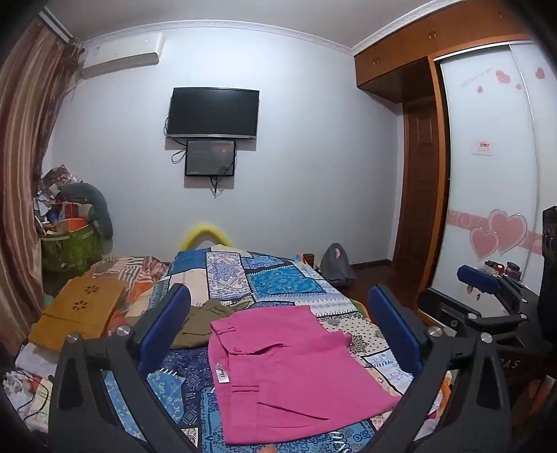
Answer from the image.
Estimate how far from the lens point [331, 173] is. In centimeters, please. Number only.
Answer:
200.9
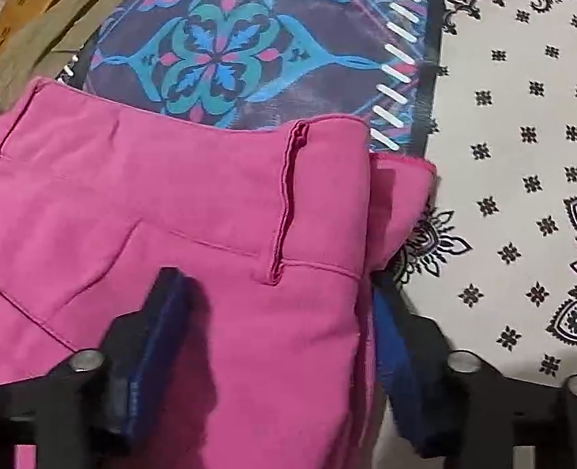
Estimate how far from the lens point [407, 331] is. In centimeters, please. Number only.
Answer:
9.3
